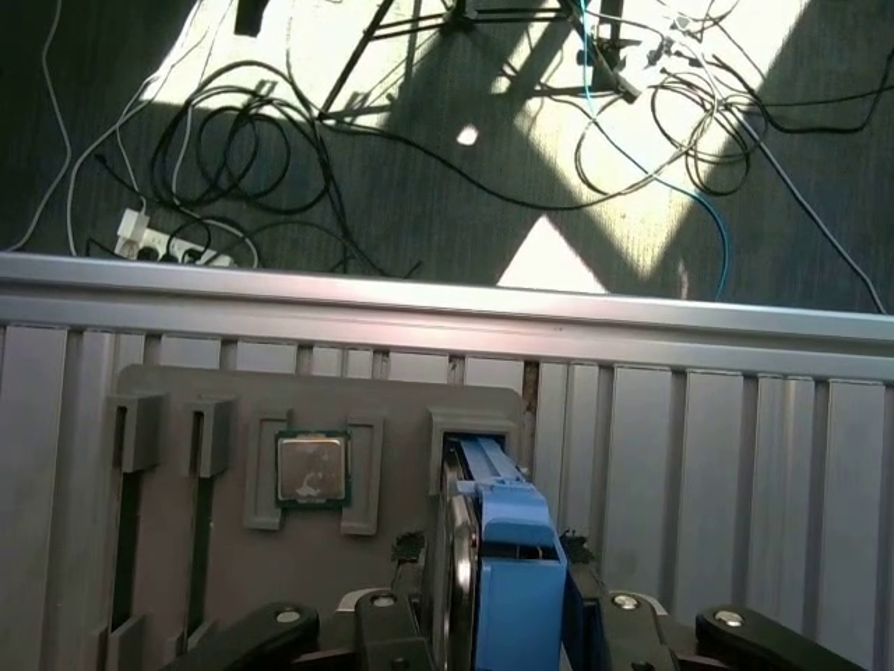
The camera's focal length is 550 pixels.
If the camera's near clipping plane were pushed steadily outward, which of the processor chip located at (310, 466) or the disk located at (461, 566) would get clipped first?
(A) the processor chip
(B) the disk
B
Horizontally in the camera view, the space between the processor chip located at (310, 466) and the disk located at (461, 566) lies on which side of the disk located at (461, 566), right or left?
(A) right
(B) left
B
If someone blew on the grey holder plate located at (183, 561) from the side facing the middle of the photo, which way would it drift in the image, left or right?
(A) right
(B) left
B
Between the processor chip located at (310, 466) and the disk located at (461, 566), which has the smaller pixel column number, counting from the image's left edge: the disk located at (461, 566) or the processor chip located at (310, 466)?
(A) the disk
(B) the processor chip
B
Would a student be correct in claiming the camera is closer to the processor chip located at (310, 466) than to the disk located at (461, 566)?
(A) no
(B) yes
A
